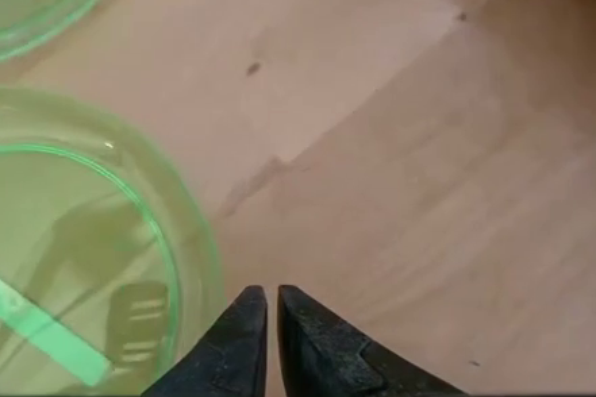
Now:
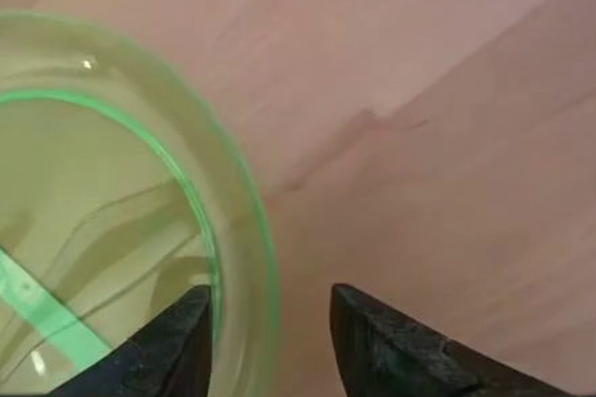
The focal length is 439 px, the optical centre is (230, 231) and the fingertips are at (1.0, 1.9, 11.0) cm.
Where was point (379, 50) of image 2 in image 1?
[280, 118]
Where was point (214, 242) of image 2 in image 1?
[170, 254]
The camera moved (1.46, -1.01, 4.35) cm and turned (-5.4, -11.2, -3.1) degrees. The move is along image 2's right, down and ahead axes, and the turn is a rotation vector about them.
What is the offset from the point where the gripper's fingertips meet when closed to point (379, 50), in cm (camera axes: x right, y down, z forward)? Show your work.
Same point in image 1: (280, 118)
Lens distortion: small
With the camera's turn undone = (280, 118) rotated by (5.4, 11.2, 3.1) degrees = (381, 72)
Disparity in y = 72 - 50 = 22 px
Pixels from centre = 72 - 231 = -159 px
Depth = (focal length × move down - pixels from centre × move ahead) / disparity = (439 × (-1.01) - (-159) × 4.35) / 22 = (-443.39 - (-691.65)) / 22 = 248.26 / 22 = 11.3 cm
Right of the camera = (x - centre x) × depth / focal length = (379 - 230) × 11.3 / 439 = 3.8 cm
Down from the camera = (y - centre y) × depth / focal length = (50 - 231) × 11.3 / 439 = -4.7 cm
Offset = (right, down, depth) - fingertips = (3.8, -4.7, 11.3) - (1.0, 1.9, 11.0) = (2.8, -6.6, 0.3) cm
If I closed now, would that point be between the fingertips? no
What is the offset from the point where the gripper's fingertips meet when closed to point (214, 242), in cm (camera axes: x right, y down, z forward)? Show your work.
Same point in image 1: (170, 254)
Lens distortion: small
With the camera's turn undone = (170, 254) rotated by (5.4, 11.2, 3.1) degrees = (256, 212)
Disparity in x = 256 - 214 = 42 px
Pixels from centre = 256 - 230 = 26 px
Depth = (focal length × move right - pixels from centre × move ahead) / disparity = (439 × 1.46 - 26 × 4.35) / 42 = (640.94 - 113.1) / 42 = 527.84 / 42 = 12.6 cm
Right of the camera = (x - centre x) × depth / focal length = (214 - 230) × 12.6 / 439 = -0.5 cm
Down from the camera = (y - centre y) × depth / focal length = (242 - 231) × 12.6 / 439 = 0.3 cm
Offset = (right, down, depth) - fingertips = (-0.5, 0.3, 12.6) - (1.0, 1.9, 11.0) = (-1.5, -1.6, 1.6) cm
If I closed now, would that point be between the fingertips? no
